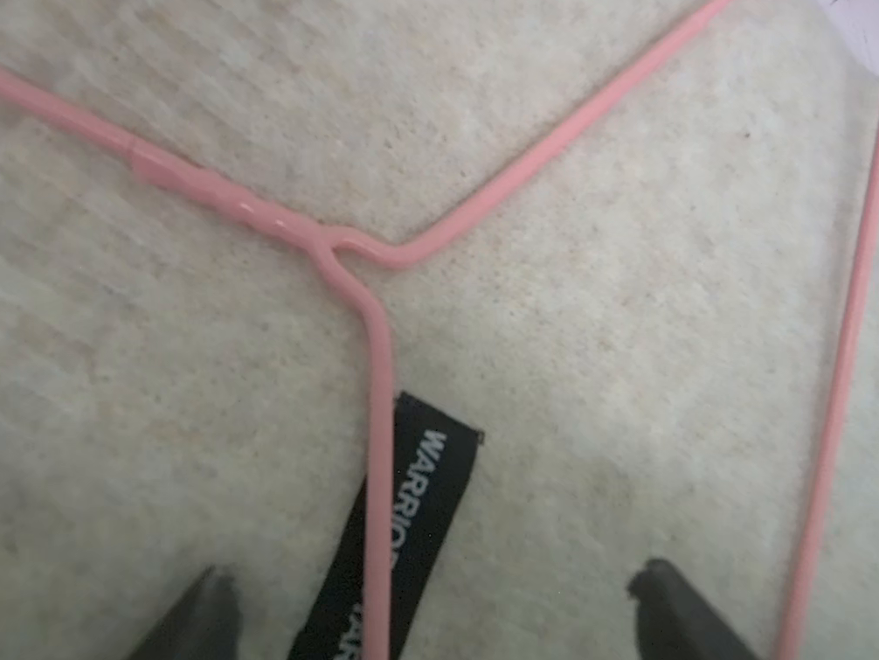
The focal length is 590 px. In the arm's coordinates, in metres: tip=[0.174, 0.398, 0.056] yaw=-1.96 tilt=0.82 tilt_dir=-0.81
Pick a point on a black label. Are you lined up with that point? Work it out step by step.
Black label: at (426, 478)
Going straight down, the gripper lands at: (414, 587)
Gap right in the image ≈ 0.002 m
Gap up in the image ≈ 0.017 m
Image right, in the arm's axes = (cos(yaw), sin(yaw)) = (cos(-1.96), sin(-1.96)) = (-0.379, -0.925)
Image up, in the arm's axes = (-sin(yaw), cos(yaw)) = (0.925, -0.379)
Move = gap right × image right + gap up × image up = 0.002 × (-0.379, -0.925) + 0.017 × (0.925, -0.379) = (0.015, -0.008) m
New position = tip + move = (0.174, 0.398) + (0.015, -0.008) = (0.189, 0.390) m
Distance to move = √(0.015² + (-0.008)²) = 0.017 m
Lined up (within 0.02 m)? 0.017 < 0.02, so yes
